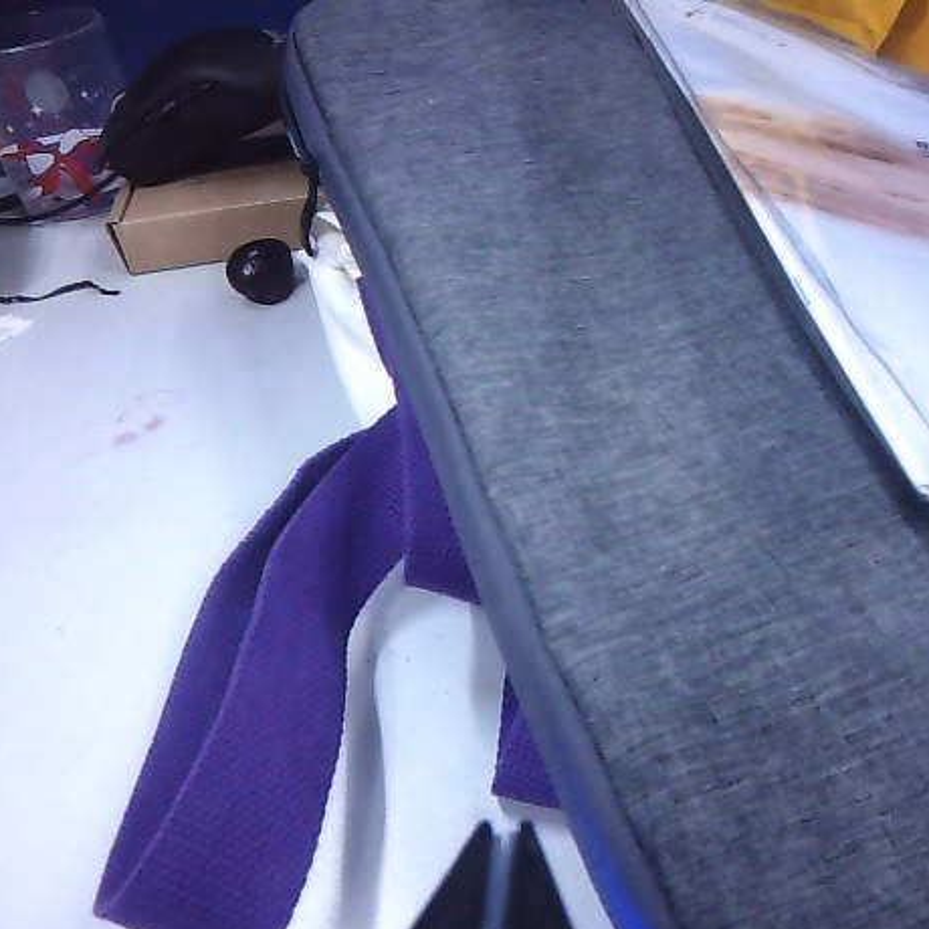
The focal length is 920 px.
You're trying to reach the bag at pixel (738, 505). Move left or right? Right, judging by the image.
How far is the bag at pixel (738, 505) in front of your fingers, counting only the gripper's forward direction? Something like 92 mm.
